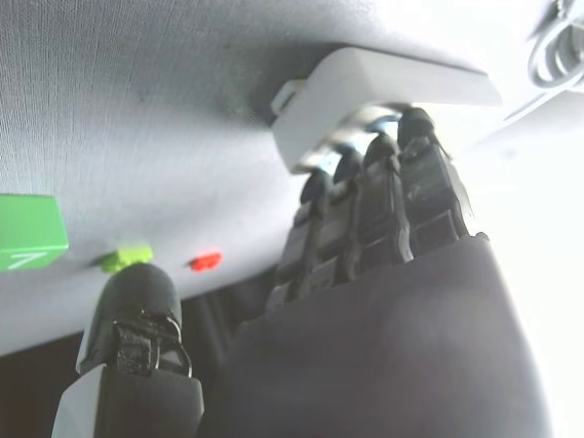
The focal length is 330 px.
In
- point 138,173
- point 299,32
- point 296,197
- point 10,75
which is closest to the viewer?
point 10,75

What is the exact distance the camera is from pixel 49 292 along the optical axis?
0.307 m

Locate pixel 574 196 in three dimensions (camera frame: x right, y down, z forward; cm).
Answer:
(45.6, -3.7, 51.3)

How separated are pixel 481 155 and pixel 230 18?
19.86 inches

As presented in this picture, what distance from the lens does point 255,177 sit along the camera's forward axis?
0.252 metres

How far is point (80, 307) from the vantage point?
40.8 centimetres

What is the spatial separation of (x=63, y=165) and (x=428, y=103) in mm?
171

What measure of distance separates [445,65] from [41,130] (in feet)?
0.694

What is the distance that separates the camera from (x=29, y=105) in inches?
4.60

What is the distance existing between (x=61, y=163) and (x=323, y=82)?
12.2cm

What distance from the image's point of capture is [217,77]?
0.462 feet

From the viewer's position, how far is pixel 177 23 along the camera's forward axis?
0.111 meters

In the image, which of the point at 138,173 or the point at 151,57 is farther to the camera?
the point at 138,173

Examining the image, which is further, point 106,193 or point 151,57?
point 106,193

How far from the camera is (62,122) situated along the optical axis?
0.129m

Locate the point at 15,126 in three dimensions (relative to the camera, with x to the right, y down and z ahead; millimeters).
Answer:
(-98, -33, 123)

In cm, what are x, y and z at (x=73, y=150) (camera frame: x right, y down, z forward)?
(-9.3, -2.9, 14.7)

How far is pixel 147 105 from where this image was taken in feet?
0.457

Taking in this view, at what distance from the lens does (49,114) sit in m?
0.124

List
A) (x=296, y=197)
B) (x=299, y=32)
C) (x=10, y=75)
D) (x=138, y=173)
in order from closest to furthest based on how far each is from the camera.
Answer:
(x=10, y=75)
(x=299, y=32)
(x=138, y=173)
(x=296, y=197)

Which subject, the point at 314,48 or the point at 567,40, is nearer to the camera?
the point at 314,48

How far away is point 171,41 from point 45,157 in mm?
76
